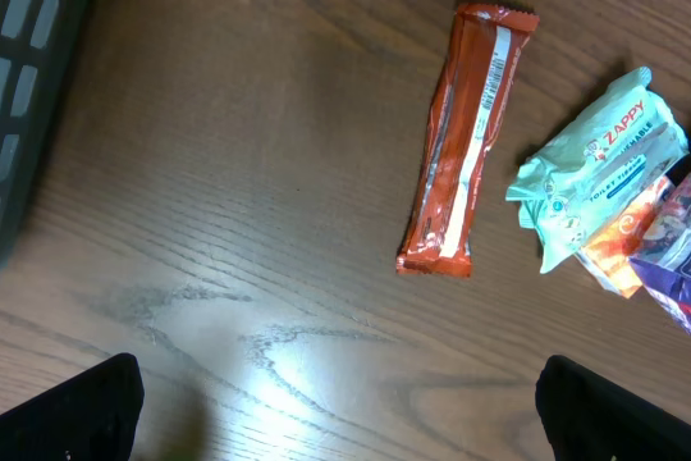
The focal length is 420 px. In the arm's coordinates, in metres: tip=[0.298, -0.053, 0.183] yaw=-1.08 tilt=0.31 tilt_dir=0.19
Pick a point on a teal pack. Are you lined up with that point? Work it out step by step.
Teal pack: pixel (612, 153)
Where the gripper would land: (309, 235)
Offset right in the image ≈ 0.184 m
Offset up in the image ≈ 0.059 m
Image right, in the arm's axes = (cos(yaw), sin(yaw)) = (cos(-1.08), sin(-1.08)) = (0.471, -0.882)
Image up, in the arm's axes = (-sin(yaw), cos(yaw)) = (0.882, 0.471)
Move = offset right × image right + offset up × image up = 0.184 × (0.471, -0.882) + 0.059 × (0.882, 0.471) = (0.139, -0.134) m
New position = tip + move = (0.298, -0.053) + (0.139, -0.134) = (0.437, -0.187) m
Distance to move = √(0.139² + (-0.134)²) = 0.193 m
Lined up (within 0.02 m)? 0.193 ≥ 0.02, so no
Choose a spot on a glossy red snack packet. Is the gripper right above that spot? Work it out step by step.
Glossy red snack packet: pixel (493, 30)
Where the gripper would land: (309, 235)
Offset right in the image ≈ 0.111 m
Offset up in the image ≈ 0.132 m
Image right, in the arm's axes = (cos(yaw), sin(yaw)) = (cos(-1.08), sin(-1.08)) = (0.471, -0.882)
Image up, in the arm's axes = (-sin(yaw), cos(yaw)) = (0.882, 0.471)
Move = offset right × image right + offset up × image up = 0.111 × (0.471, -0.882) + 0.132 × (0.882, 0.471) = (0.169, -0.036) m
New position = tip + move = (0.298, -0.053) + (0.169, -0.036) = (0.467, -0.089) m
Distance to move = √(0.169² + (-0.036)²) = 0.173 m
Lined up (within 0.02 m)? 0.173 ≥ 0.02, so no
